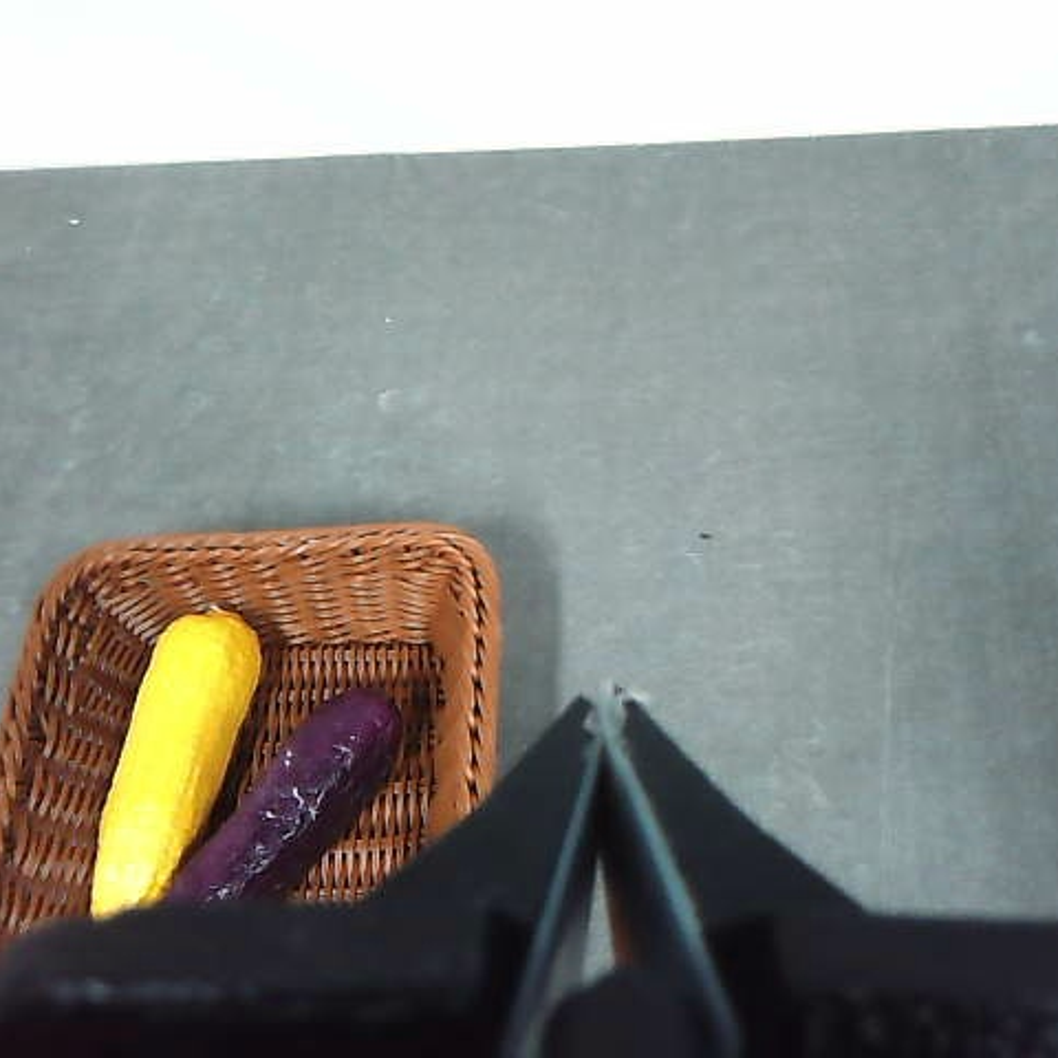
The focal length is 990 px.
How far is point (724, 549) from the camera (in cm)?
49.2
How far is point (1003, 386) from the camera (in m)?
0.535
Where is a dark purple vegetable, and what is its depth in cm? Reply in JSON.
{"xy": [300, 796], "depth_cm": 38.4}
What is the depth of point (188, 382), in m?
0.548
